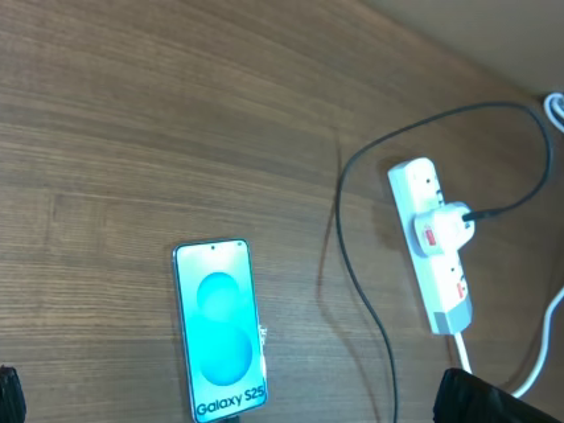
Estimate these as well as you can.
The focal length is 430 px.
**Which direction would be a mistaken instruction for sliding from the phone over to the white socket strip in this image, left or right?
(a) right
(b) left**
b

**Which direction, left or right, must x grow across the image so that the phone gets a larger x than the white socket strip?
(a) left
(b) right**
a

